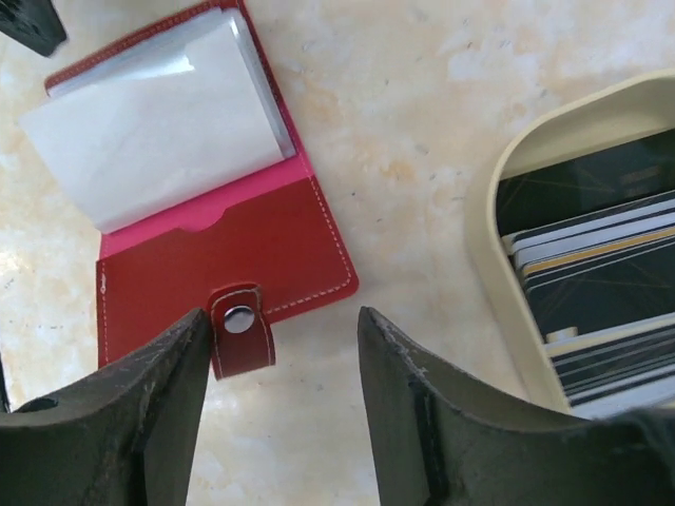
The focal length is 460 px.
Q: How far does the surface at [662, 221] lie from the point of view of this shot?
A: 183 millimeters or so.
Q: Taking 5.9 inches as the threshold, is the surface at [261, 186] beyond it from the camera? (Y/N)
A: Y
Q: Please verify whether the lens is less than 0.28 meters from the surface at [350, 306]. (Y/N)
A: Y
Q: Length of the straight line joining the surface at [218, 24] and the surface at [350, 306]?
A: Roughly 129 millimeters in a straight line.
